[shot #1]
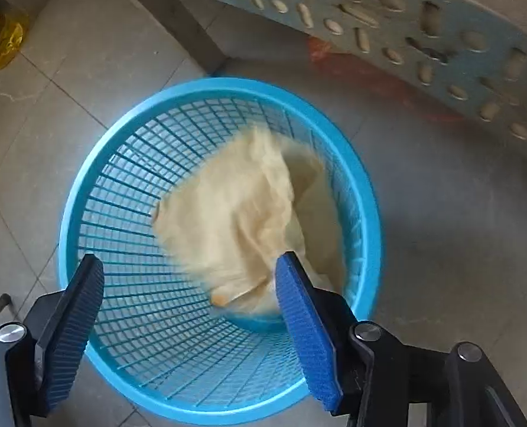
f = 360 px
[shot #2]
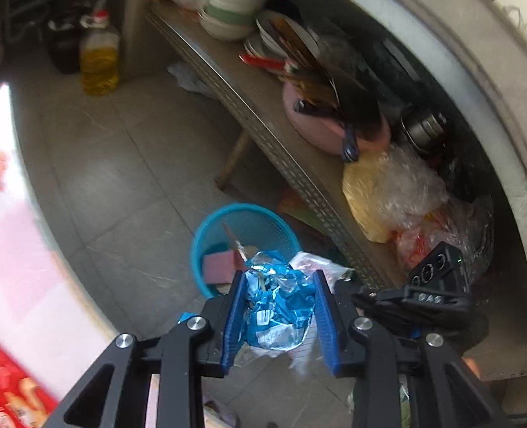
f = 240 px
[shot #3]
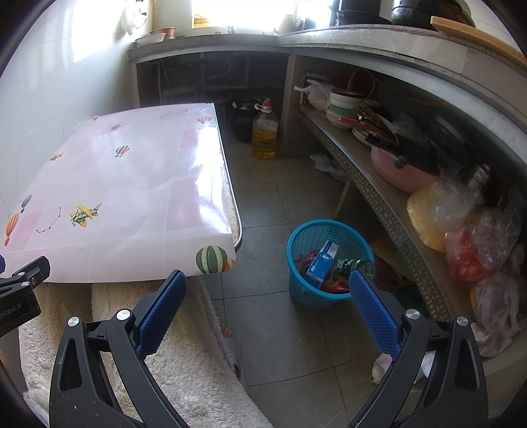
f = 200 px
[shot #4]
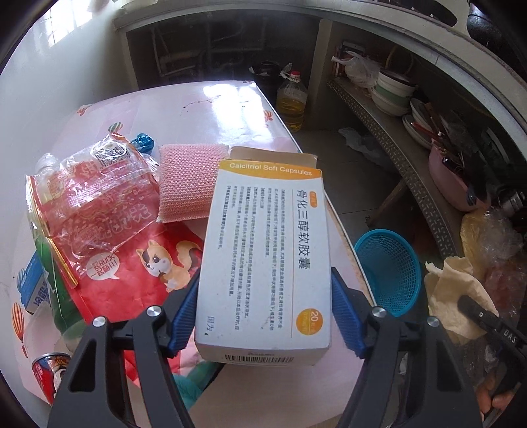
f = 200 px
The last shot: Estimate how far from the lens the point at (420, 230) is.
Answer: 63.0 cm
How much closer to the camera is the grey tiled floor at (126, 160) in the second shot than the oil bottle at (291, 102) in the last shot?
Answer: 21.3 cm
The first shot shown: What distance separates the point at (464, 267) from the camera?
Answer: 38.4 cm
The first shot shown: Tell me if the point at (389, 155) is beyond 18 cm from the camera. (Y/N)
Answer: Y
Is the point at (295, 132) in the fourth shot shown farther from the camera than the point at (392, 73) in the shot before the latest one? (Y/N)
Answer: Y
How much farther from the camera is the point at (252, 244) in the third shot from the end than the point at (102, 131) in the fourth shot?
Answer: 34.6 cm
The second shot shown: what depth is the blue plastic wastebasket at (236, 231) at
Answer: 60.9 cm
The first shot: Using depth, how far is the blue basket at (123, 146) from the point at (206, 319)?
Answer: 19.2 cm
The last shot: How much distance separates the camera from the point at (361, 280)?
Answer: 18.5 cm
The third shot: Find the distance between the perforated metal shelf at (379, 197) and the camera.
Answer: 48.6 cm
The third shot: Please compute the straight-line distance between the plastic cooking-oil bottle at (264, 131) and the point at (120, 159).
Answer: 94.4 cm
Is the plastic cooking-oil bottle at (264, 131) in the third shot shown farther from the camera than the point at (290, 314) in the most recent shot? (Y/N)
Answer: Y
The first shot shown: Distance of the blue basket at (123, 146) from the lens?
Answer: 32.3 cm
